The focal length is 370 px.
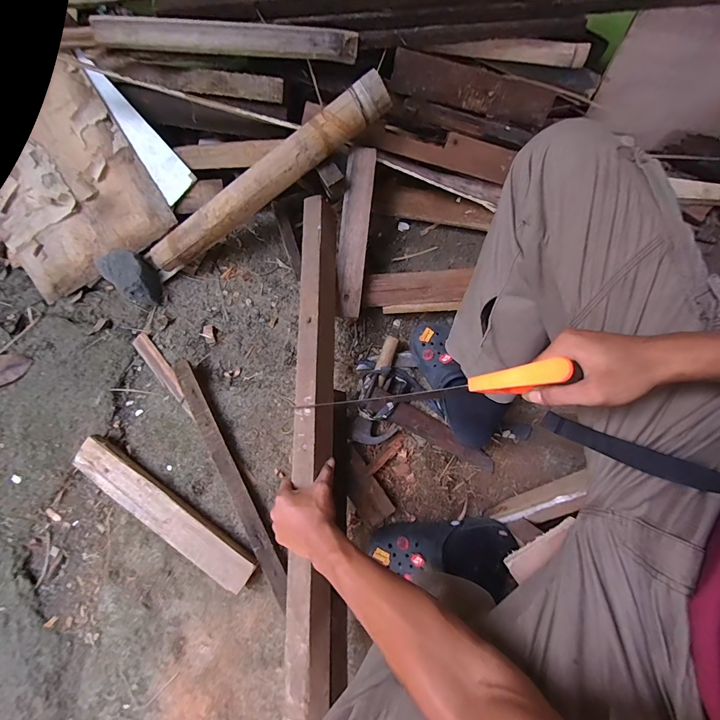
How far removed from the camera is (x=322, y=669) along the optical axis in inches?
20.55

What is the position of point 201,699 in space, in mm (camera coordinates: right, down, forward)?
(-274, 588, 634)

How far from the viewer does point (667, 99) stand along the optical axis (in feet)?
2.457

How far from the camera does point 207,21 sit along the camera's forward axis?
0.630 meters

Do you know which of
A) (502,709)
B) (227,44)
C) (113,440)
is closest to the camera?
(502,709)

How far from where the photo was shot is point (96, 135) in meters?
0.731

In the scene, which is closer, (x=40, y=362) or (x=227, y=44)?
(x=227, y=44)

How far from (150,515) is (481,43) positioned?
3.433ft

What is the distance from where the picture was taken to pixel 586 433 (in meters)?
0.439

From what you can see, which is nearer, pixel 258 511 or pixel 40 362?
pixel 258 511

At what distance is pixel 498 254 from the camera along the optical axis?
1.601 ft

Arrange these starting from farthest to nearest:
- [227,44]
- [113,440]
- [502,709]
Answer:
[113,440]
[227,44]
[502,709]

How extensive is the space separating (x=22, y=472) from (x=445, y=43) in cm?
114.6

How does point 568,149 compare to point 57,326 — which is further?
point 57,326

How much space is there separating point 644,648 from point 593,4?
0.912 meters

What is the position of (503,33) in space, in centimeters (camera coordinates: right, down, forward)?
(25.6, -58.3, 65.4)

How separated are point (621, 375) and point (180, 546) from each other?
2.341 ft

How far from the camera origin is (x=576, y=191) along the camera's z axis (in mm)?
381

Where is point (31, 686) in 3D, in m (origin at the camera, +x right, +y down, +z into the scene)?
(-0.577, 0.573, 0.643)

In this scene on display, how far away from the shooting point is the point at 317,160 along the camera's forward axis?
2.157ft

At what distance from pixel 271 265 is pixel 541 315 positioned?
0.556 metres

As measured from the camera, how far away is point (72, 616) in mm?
681

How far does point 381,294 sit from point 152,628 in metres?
0.751
